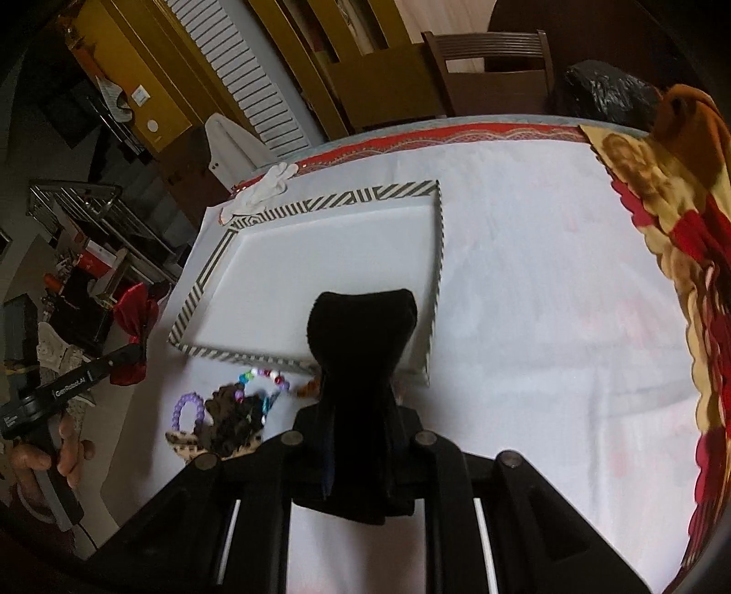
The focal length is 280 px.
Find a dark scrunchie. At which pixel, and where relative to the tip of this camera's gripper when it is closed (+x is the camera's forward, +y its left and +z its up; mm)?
(233, 421), offset (109, 117, -68)

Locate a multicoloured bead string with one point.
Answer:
(263, 379)

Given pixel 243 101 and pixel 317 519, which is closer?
pixel 317 519

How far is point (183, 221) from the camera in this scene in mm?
2122

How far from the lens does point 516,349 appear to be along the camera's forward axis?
20.2 centimetres

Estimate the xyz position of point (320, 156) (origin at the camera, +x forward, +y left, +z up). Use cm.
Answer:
(50.3, 6.6, 31.8)

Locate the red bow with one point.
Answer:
[133, 315]

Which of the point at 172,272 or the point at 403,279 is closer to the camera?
the point at 403,279

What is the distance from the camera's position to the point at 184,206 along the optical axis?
40.62 inches

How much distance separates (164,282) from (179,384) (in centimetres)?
234.1

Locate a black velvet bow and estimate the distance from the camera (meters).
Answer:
(361,338), 0.112 meters

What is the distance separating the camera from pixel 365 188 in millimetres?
322

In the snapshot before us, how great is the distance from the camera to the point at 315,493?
0.208 feet

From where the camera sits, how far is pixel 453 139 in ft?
1.253

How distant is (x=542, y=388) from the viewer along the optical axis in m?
0.177

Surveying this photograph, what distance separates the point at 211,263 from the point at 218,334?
118mm

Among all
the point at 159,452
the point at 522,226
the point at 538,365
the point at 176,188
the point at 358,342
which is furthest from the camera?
the point at 176,188

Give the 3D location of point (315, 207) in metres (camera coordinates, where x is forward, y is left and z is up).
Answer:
(0.361, 0.051, 0.144)

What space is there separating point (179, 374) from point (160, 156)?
115.5 cm

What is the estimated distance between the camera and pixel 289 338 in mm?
291

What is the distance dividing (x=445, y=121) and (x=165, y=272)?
2.379 meters
